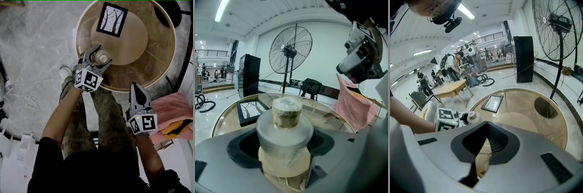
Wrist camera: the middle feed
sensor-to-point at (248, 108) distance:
17 cm.
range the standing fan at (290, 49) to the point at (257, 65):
88 cm.
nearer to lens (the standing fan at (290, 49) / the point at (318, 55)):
The standing fan at (290, 49).
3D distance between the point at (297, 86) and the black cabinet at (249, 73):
129 cm.
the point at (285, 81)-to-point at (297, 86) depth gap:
69 cm.
